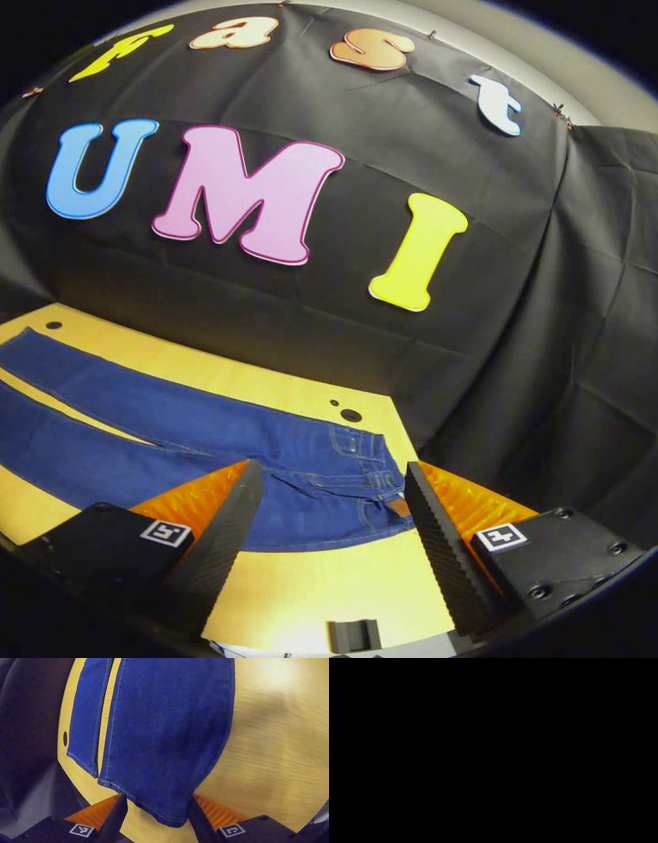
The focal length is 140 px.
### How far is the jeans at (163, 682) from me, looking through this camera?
14.0cm.

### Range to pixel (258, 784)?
10.2cm.

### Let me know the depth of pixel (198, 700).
12.1cm.

